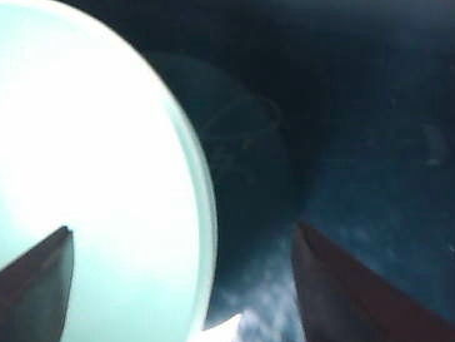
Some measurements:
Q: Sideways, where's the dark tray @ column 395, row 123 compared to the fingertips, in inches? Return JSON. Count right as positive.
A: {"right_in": 2.4}
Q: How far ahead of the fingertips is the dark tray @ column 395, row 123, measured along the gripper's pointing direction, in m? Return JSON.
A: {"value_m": 0.045}
